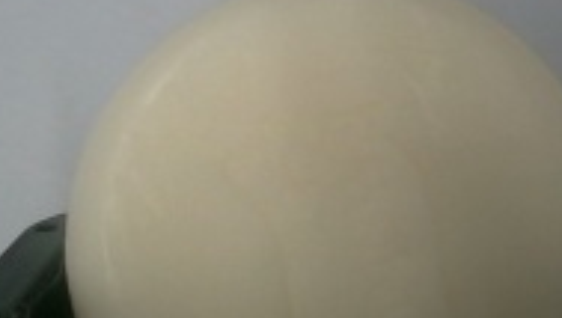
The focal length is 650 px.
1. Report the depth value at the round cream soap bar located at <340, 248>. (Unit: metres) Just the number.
0.060
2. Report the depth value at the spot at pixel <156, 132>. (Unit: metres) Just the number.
0.064
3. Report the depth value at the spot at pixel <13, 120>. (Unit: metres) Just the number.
0.111
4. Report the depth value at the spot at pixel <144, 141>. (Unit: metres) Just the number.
0.064
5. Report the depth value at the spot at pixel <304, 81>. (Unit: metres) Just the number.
0.062
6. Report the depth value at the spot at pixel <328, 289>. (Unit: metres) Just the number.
0.060
